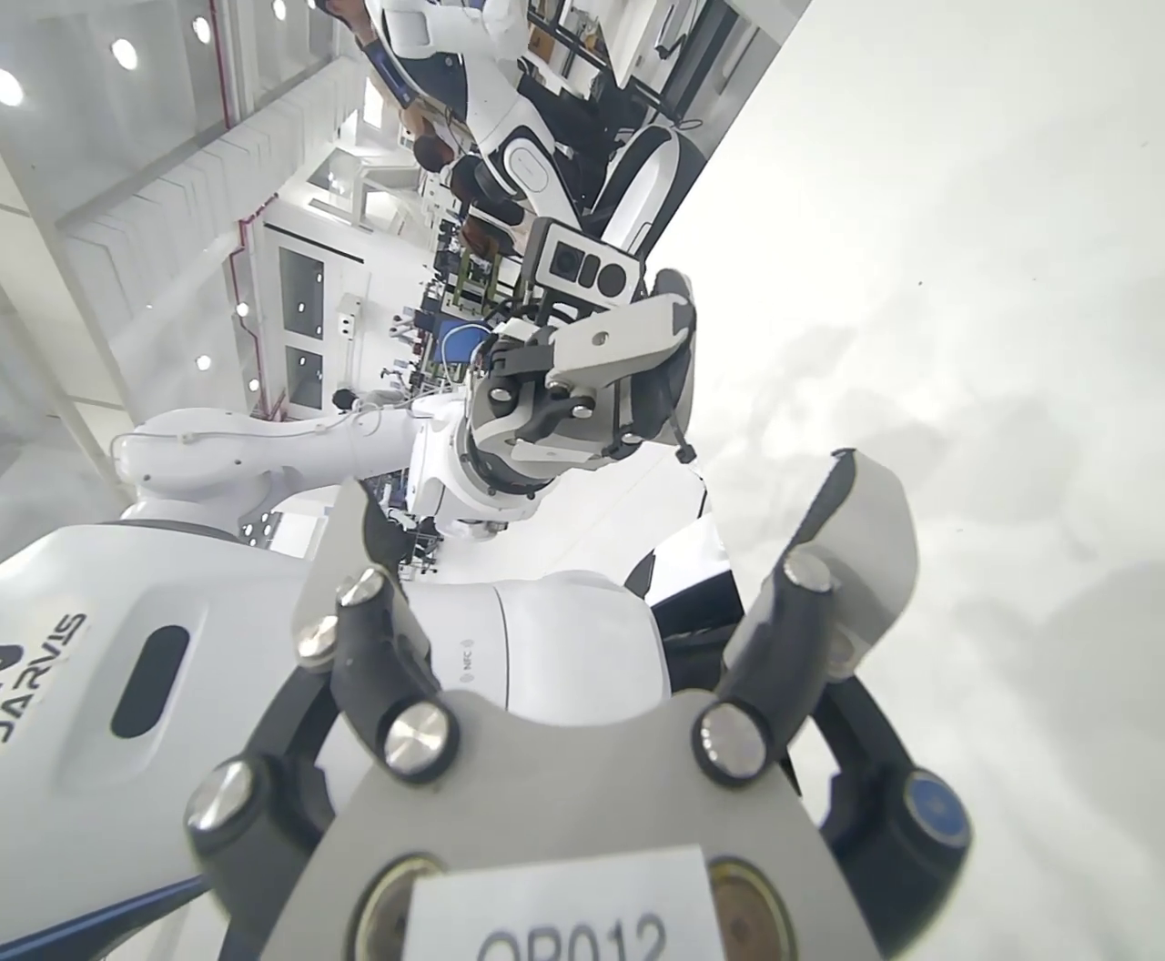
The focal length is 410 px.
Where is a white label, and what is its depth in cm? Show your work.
Position in the image: (644, 905)
Opposite edges: (411, 903), (712, 903)
Apparent span = 712 - 411 = 301 px
Real span ~ 3.2 cm
Depth = focal length * real span / apparent span = 410 * 3.2 / 301 = 4.4 cm
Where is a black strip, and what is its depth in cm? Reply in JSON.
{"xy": [293, 235], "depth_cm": 483.2}
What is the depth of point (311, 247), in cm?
490.2
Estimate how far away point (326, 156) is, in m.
4.783
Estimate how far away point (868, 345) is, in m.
0.256
